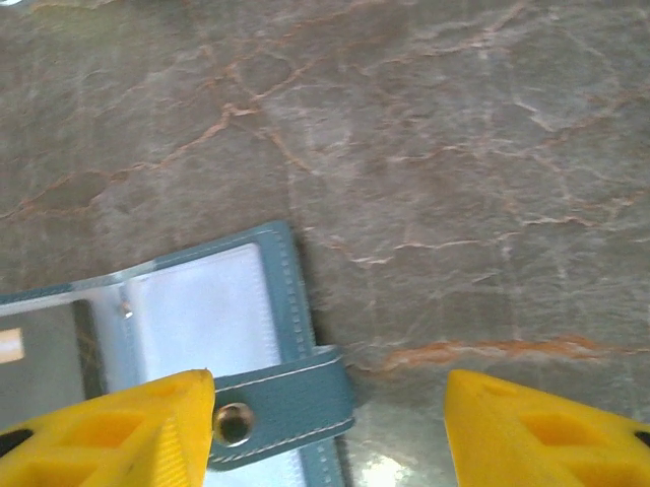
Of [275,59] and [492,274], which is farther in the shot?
[275,59]

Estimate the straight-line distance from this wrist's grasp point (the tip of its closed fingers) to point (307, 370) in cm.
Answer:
1.2

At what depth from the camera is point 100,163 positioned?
17.2cm

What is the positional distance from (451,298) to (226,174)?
8.8 centimetres

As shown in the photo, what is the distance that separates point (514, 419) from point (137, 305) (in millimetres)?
130

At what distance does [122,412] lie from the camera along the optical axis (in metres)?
0.071

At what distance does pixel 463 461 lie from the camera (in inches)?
3.24

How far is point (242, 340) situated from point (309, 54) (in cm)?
9.7

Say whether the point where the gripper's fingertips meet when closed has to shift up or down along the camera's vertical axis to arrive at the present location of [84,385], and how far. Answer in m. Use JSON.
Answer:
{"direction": "down", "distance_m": 0.019}

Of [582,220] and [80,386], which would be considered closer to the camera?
[582,220]

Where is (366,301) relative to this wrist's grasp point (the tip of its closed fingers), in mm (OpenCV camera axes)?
(11, -17, 26)

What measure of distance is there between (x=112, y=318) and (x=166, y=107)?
0.279ft

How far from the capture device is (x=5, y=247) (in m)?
0.197

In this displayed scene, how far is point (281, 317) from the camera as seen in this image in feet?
0.399

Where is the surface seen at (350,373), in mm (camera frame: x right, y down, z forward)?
(7, 40, 120)

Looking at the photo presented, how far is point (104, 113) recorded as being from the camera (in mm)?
173

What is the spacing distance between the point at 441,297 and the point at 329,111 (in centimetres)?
6.8

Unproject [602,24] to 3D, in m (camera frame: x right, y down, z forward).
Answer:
(0.068, -0.054, 0.098)

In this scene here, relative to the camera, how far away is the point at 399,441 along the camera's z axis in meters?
0.113

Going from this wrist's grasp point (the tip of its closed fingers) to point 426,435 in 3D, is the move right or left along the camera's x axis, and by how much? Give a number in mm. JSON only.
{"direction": "right", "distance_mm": 27}

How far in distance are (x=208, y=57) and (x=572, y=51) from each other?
0.396ft

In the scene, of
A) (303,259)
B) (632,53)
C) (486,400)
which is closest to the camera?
(486,400)

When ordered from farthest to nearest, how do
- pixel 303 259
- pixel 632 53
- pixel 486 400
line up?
1. pixel 303 259
2. pixel 632 53
3. pixel 486 400

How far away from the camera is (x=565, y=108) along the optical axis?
100 mm

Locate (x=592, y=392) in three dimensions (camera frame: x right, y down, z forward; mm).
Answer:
(64, 37, 95)

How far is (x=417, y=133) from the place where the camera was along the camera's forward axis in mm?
116

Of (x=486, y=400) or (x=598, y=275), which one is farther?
(x=598, y=275)
